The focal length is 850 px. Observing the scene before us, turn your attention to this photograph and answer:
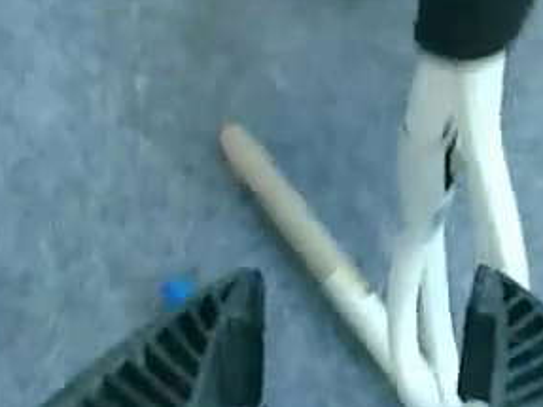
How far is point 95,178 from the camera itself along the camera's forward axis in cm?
28.5

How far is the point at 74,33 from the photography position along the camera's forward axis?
1.025 feet

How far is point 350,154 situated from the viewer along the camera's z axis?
0.906 ft

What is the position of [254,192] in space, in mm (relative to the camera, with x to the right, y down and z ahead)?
(-5, -4, 274)

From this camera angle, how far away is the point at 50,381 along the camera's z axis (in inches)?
10.19

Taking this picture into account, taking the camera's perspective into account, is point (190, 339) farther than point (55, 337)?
No

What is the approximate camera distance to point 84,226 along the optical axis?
27.8 cm

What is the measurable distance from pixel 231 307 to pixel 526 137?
0.176 meters

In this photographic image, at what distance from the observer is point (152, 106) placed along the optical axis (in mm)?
295

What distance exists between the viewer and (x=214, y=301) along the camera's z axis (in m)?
0.123

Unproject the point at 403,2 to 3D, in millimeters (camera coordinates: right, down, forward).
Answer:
(48, -72, 301)

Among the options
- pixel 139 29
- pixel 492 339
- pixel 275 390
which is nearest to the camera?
pixel 492 339

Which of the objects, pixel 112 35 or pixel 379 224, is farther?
pixel 112 35

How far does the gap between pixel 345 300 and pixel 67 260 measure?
0.293 feet

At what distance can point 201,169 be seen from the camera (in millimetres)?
282

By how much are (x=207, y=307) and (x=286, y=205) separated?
141 mm

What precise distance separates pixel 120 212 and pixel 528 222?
0.422 ft
